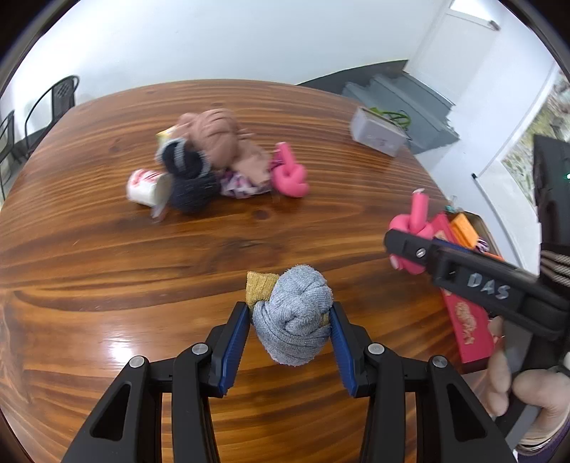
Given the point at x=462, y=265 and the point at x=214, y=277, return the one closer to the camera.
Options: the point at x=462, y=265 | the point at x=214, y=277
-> the point at x=462, y=265
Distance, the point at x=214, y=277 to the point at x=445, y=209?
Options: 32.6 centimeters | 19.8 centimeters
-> 32.6 centimeters
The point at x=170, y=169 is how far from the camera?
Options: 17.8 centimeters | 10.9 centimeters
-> 17.8 centimeters
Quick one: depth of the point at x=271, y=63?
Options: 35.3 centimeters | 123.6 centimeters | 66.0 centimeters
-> 123.6 centimeters
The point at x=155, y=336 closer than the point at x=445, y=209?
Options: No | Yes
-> Yes
